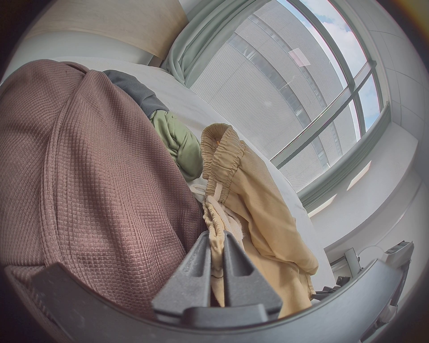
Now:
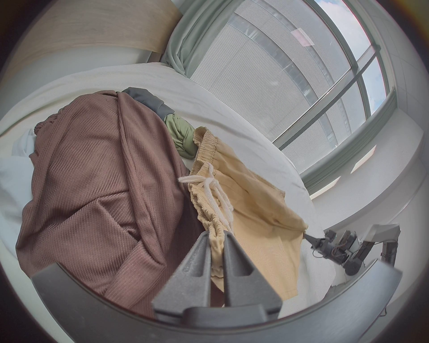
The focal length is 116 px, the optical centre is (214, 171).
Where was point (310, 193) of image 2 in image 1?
[305, 212]
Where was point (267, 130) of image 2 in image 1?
[263, 148]
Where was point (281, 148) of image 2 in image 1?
[278, 167]
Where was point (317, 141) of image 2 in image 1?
[313, 160]
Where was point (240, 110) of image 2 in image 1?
[238, 126]
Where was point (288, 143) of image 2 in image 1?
[285, 162]
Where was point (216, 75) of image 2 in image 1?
[216, 88]
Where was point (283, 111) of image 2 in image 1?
[281, 129]
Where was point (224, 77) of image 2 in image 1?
[224, 91]
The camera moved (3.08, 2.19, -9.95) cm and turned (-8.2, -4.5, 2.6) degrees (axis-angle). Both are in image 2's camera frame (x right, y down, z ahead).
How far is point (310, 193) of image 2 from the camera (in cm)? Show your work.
Same point in image 1: (305, 212)
Lens distortion: too large to triangulate
Depth ≈ 170.1 cm
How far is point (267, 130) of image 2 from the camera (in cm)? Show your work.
Same point in image 1: (263, 148)
Lens distortion: too large to triangulate
Depth ≈ 133.0 cm
